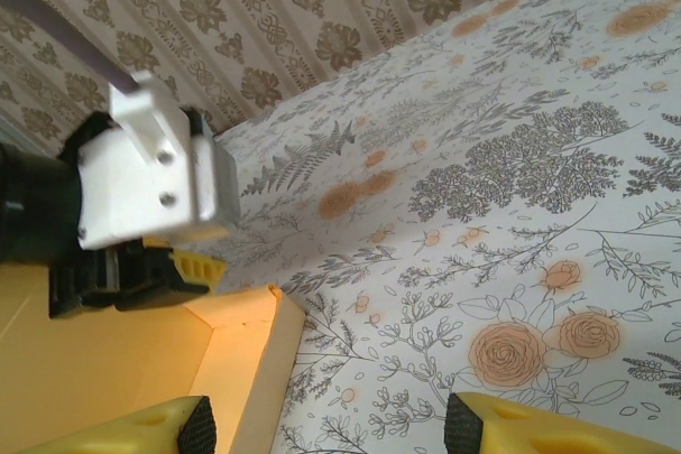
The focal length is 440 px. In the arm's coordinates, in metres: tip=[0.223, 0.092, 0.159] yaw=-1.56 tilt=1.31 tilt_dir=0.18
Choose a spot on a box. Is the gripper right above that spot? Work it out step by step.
Box: pixel (44, 379)
Where the gripper would land: below the image
Offset right in the image ≈ -0.215 m
Offset up in the image ≈ 0.091 m
Image right, in the arm's axes = (cos(yaw), sin(yaw)) = (cos(-1.56), sin(-1.56)) = (0.011, -1.000)
Image up, in the arm's axes = (-sin(yaw), cos(yaw)) = (1.000, 0.011)
Move = offset right * image right + offset up * image up = -0.215 * (0.011, -1.000) + 0.091 * (1.000, 0.011) = (0.089, 0.216) m
Target = tip + move = (0.223, 0.092) + (0.089, 0.216) = (0.312, 0.308) m
Length of the move = sqrt(0.089^2 + 0.216^2) = 0.234 m
Lined up (within 0.02 m)? 0.234 >= 0.02, so no
